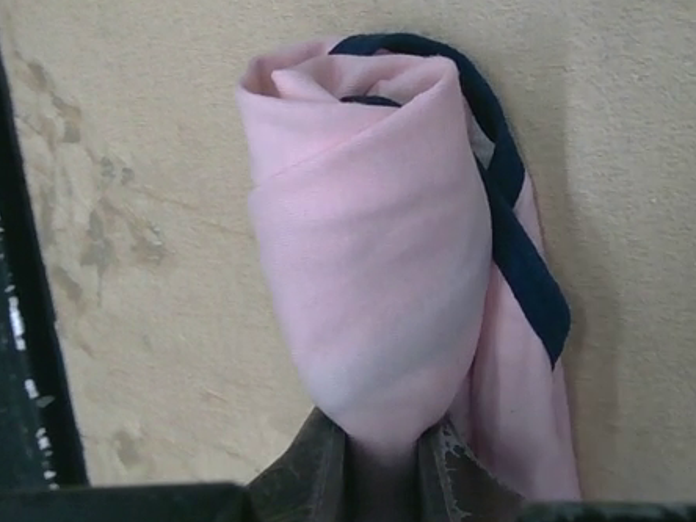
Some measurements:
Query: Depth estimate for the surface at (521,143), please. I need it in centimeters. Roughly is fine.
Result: Roughly 14 cm
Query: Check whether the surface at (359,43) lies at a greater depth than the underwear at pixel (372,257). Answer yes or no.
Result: Yes
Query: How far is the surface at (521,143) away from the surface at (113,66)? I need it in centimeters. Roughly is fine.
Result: Roughly 12 cm
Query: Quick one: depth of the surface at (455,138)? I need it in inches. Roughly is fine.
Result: Roughly 4 in
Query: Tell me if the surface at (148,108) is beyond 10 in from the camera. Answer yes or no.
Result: No
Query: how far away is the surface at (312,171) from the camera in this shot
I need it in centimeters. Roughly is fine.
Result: Roughly 11 cm
